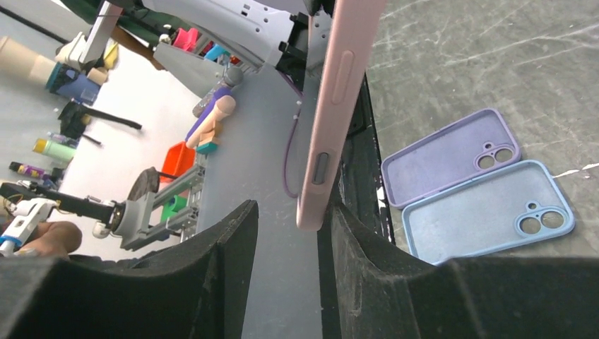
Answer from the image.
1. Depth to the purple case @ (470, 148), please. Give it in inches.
13.7 in.
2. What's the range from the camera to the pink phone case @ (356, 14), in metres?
0.080 m.
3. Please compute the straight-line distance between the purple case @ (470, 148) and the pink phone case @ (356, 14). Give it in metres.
0.322 m.
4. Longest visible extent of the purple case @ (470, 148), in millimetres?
152 mm.
